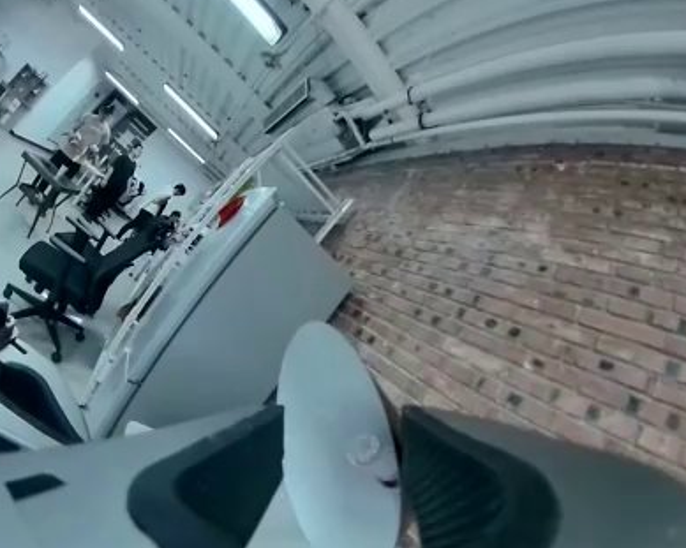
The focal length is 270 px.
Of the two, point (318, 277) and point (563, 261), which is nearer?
point (563, 261)

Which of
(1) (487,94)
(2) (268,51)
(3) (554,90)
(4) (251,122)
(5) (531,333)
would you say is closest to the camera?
(5) (531,333)

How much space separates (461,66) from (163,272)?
2083 millimetres

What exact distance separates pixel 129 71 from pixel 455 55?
6.371 meters

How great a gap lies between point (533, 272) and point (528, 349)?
0.898 ft

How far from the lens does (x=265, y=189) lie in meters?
0.943

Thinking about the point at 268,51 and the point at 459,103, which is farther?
the point at 268,51

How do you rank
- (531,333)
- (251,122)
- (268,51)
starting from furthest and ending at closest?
(251,122) → (268,51) → (531,333)

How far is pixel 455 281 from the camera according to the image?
3.139ft

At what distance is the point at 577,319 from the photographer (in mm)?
604

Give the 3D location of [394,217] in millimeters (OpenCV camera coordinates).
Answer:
(288, -317, 1462)

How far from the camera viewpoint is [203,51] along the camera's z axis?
2.458m

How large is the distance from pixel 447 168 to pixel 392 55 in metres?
0.954

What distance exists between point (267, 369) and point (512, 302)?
95.2 cm

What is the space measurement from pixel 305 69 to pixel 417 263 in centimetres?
218.0

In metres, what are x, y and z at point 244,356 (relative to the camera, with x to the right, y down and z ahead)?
(-0.384, 0.325, 0.980)

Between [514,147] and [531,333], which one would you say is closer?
[531,333]

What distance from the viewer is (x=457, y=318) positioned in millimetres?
860

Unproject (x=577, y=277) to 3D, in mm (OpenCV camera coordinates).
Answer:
(720, 14, 666)

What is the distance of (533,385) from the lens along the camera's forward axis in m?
0.590

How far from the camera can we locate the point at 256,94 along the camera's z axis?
281.2 cm

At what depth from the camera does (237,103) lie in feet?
10.509

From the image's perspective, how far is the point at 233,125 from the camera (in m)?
3.866
